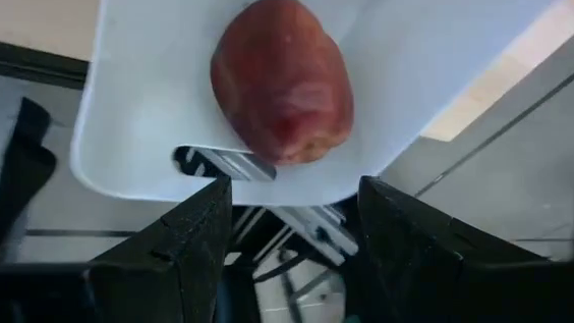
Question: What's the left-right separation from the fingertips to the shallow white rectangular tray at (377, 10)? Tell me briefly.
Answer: From here, 4 centimeters to the right.

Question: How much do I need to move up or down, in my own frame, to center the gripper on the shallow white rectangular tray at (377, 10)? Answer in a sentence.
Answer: Offset is 6 centimeters up.

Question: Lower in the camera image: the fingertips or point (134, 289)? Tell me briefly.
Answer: In the camera image, point (134, 289) appears lower than the fingertips.

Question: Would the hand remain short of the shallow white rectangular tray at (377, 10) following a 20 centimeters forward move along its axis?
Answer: nope

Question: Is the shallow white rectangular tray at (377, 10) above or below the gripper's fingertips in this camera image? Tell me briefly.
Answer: In the camera image, the shallow white rectangular tray at (377, 10) is above the gripper's fingertips.

